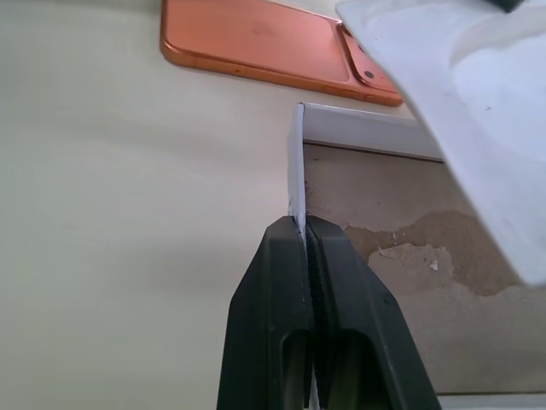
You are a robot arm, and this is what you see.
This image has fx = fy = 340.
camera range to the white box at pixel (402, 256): 12 centimetres
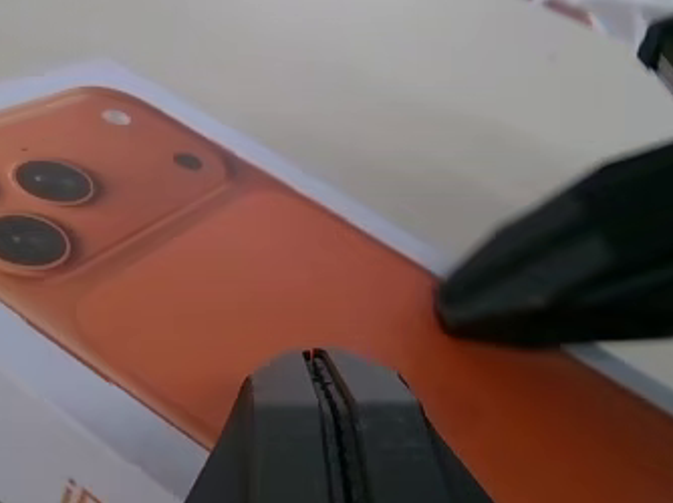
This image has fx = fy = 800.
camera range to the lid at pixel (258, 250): 16 centimetres
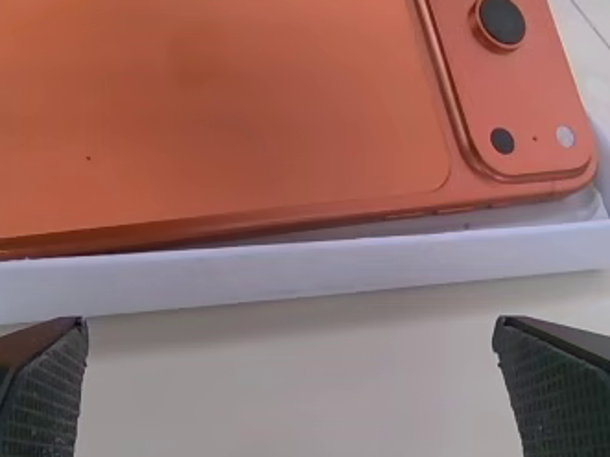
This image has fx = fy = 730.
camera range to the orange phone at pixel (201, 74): 16 centimetres
